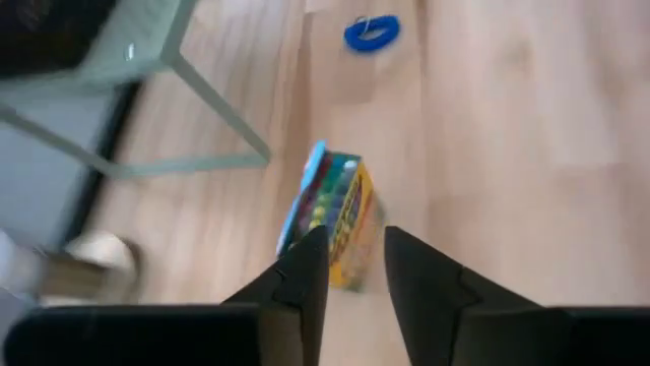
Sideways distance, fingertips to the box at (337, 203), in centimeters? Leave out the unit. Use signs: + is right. -0.5
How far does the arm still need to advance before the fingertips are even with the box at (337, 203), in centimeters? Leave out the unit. 6.6
